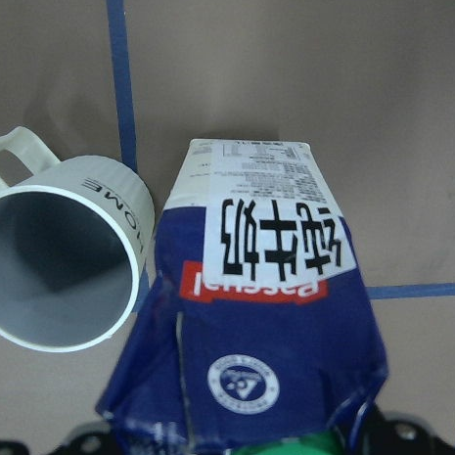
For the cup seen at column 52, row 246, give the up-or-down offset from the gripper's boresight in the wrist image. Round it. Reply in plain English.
Looks like 3 cm up.

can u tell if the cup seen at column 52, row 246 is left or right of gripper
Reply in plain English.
Left.

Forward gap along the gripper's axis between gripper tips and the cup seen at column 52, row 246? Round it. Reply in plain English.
Around 13 cm forward.

